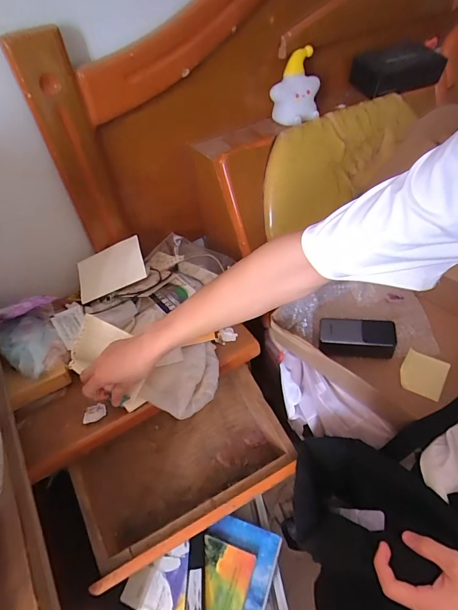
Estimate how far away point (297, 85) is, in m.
0.716
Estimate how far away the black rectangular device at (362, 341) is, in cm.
66.7
